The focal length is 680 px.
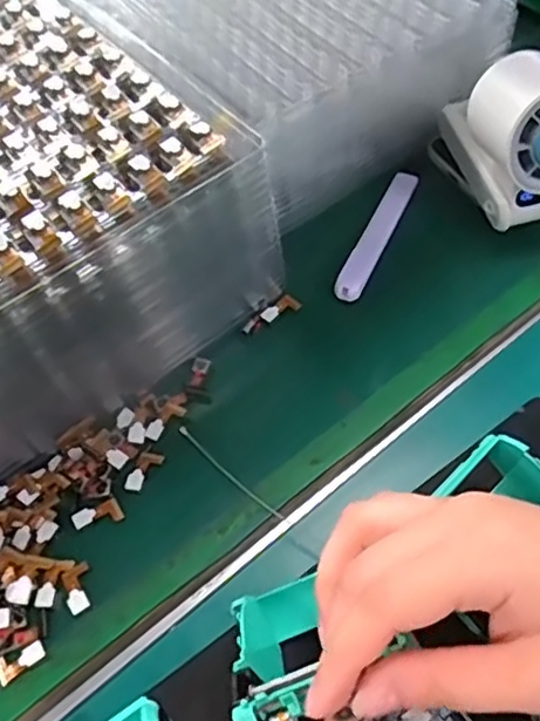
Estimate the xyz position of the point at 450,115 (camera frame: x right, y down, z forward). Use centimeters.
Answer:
(11.9, -16.1, 43.5)

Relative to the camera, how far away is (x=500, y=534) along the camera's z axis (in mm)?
198

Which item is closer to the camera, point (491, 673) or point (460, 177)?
point (491, 673)

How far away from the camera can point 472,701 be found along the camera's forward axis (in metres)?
0.200

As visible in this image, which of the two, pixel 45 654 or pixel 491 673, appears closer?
pixel 491 673

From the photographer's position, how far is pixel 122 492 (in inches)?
13.67

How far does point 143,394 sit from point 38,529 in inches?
3.33

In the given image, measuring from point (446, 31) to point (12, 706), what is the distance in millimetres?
453

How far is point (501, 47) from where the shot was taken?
0.456 m

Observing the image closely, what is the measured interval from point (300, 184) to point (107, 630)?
28.1 centimetres

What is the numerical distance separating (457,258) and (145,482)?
0.228 metres

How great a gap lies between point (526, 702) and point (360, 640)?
2.07 inches

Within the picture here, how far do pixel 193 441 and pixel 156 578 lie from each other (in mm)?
71

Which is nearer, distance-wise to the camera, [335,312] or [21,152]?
[21,152]

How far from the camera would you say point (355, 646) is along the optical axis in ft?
0.654

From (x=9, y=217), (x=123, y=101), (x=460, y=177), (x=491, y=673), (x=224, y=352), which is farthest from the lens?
(x=460, y=177)

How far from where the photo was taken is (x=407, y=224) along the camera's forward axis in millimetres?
429

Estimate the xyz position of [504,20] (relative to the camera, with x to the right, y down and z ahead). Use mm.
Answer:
(157, -227, 441)

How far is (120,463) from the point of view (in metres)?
0.355

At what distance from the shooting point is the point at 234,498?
0.342 metres

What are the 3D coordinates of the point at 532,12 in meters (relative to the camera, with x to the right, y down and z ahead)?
(0.220, -0.292, 0.551)

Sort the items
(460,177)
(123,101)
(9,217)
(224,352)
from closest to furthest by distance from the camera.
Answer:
(9,217) < (123,101) < (224,352) < (460,177)

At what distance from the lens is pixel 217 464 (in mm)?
352
